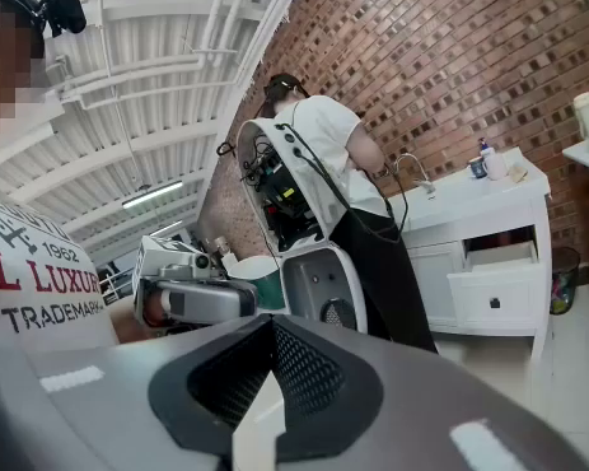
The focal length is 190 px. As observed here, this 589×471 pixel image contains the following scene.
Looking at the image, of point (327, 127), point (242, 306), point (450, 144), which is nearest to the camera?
point (242, 306)

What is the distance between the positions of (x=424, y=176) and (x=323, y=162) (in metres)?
0.83

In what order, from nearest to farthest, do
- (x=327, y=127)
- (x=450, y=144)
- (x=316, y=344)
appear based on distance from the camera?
(x=316, y=344) < (x=327, y=127) < (x=450, y=144)

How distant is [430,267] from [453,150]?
702 mm

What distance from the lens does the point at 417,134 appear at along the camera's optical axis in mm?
992

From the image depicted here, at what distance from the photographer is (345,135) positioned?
617mm

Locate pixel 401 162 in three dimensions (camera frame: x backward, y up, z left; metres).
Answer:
(-1.151, 0.477, -0.720)

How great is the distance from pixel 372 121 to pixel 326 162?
0.89 metres

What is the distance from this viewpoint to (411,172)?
1128 millimetres

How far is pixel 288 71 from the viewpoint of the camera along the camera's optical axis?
4.693ft

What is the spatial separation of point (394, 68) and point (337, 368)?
1470mm

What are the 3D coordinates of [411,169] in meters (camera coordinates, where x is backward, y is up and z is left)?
(-1.121, 0.416, -0.772)

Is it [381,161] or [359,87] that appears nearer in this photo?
[381,161]

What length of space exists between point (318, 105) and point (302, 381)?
772mm

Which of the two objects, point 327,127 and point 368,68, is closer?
point 327,127

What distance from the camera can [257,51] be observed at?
4.789 feet

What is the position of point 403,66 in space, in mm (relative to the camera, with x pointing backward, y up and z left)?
(-832, 991, -682)

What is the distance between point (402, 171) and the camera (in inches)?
46.12

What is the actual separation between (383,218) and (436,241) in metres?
0.30

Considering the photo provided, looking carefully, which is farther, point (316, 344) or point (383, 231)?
point (383, 231)

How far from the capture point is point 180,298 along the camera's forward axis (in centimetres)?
15.6

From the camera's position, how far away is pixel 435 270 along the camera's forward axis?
0.77 m

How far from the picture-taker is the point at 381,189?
1.35 metres
